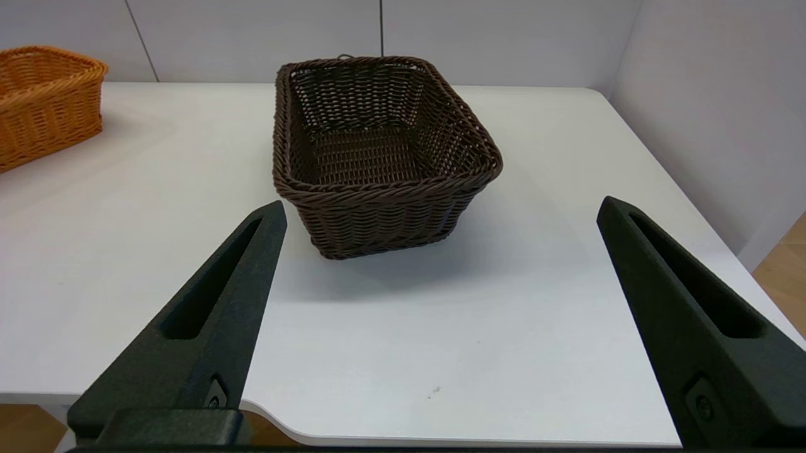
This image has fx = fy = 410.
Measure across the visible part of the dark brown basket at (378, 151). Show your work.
True span ≈ 20.0 cm
Edge pixels: (272, 168), (490, 135)
Span in pixels = √((490 - 272)² + (168 - 135)²) = 220 px
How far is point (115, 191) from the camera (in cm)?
48.5
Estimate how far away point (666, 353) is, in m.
0.089
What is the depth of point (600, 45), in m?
0.672
